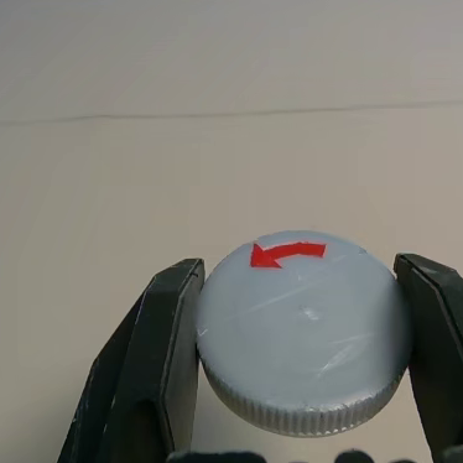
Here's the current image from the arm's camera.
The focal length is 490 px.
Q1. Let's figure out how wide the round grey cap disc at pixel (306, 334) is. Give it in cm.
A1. 4.8 centimeters

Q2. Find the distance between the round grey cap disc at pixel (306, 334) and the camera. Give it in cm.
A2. 10.6 centimeters

